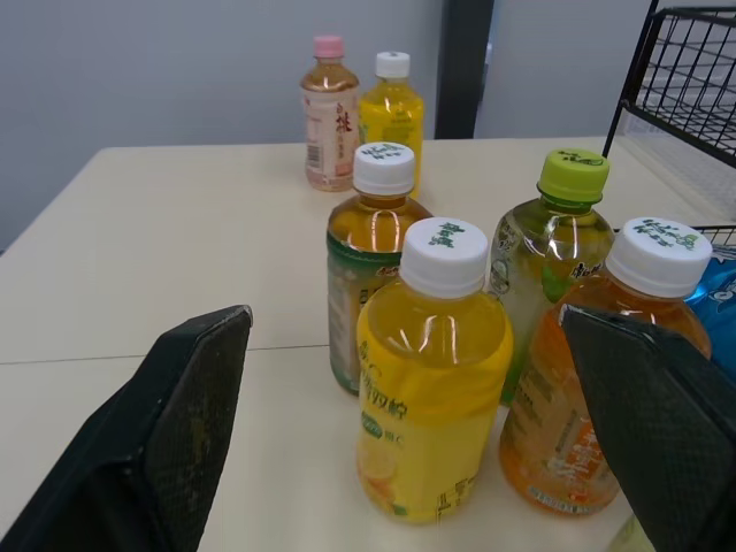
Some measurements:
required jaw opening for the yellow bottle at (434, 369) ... 5.5 cm
